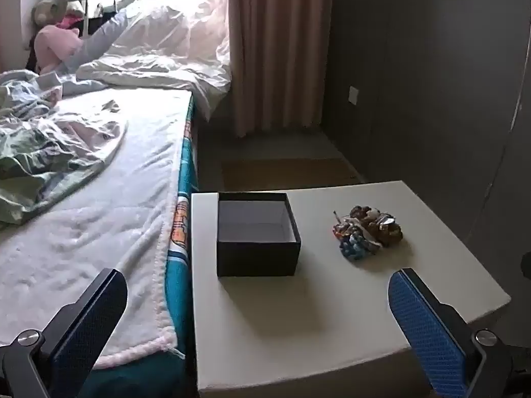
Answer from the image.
What gripper opening do I need for the black box at 246,251?
Answer:
105mm
Estimate the distance between the camera and the black box at 246,251.
Answer:
374mm
